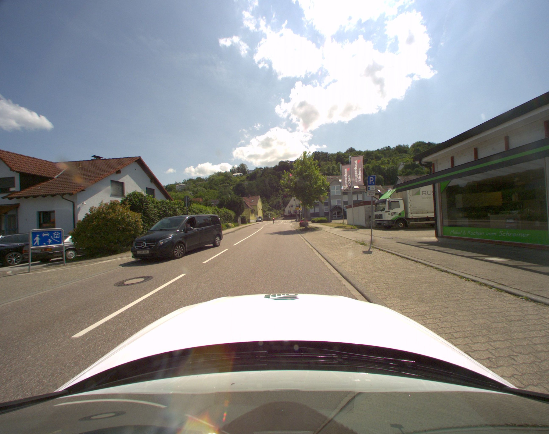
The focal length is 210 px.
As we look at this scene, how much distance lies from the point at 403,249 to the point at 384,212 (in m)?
10.6

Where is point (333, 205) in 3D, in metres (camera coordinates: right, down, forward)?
(14.60, -2.61, 54.17)

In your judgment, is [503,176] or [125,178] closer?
[503,176]

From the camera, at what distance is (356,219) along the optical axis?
21.9 meters

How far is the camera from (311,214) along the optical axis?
5525 centimetres

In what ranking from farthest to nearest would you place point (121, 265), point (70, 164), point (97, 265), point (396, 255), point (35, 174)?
point (70, 164) > point (35, 174) > point (97, 265) > point (121, 265) > point (396, 255)

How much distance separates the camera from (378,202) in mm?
17964

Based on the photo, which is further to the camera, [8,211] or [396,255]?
[8,211]

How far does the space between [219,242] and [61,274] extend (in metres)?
6.28

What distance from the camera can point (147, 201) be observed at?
13.6 meters

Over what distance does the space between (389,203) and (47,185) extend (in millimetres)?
26512

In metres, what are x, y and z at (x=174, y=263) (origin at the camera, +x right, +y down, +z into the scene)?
(-3.82, 1.73, 7.55)

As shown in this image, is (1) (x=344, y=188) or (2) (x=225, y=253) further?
(1) (x=344, y=188)

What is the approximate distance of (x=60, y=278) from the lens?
6387 millimetres

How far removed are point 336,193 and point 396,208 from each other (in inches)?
1517

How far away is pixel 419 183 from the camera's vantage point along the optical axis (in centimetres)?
881

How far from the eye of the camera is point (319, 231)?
18.0 metres

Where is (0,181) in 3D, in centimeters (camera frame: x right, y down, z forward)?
(-2085, -254, 1544)

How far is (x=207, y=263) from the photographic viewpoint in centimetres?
708

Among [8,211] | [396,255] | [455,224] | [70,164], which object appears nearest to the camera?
[396,255]

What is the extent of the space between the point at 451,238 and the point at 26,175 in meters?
27.9

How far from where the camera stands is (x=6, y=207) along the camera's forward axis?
14.8 m

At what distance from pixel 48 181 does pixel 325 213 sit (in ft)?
162
